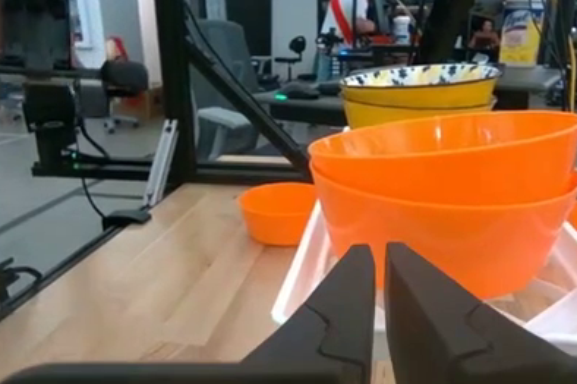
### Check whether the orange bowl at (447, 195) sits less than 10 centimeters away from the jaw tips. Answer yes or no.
yes

